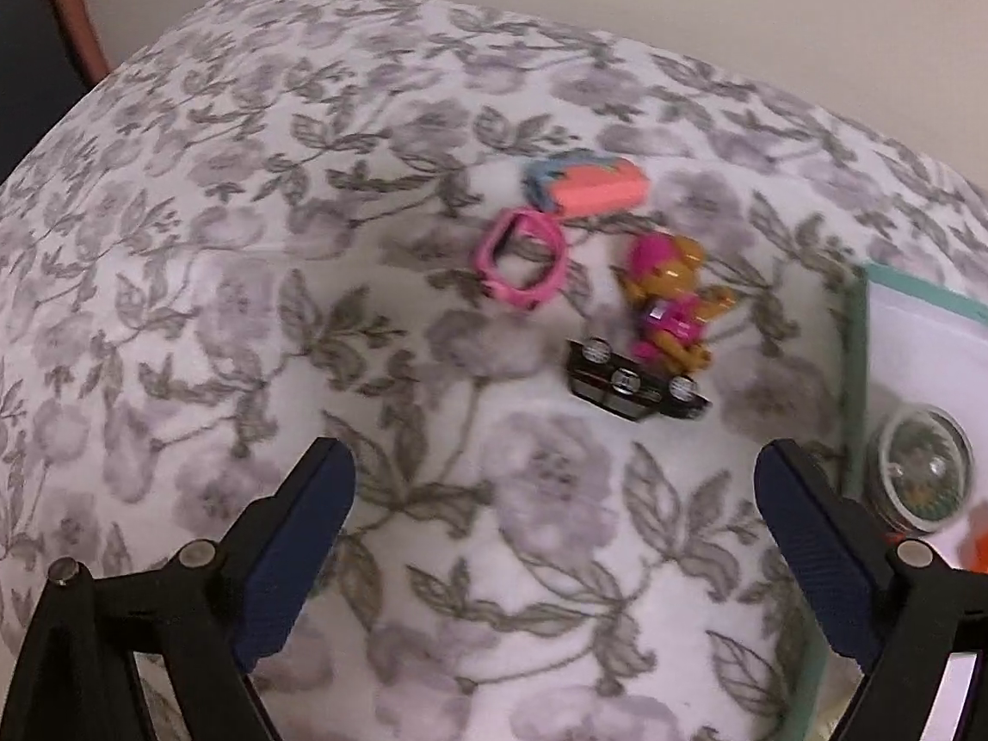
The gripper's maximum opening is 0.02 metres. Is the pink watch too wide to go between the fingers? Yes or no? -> yes
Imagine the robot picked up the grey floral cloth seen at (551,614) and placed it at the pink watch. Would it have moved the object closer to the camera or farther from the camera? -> farther
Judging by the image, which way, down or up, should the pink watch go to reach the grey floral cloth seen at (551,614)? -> down
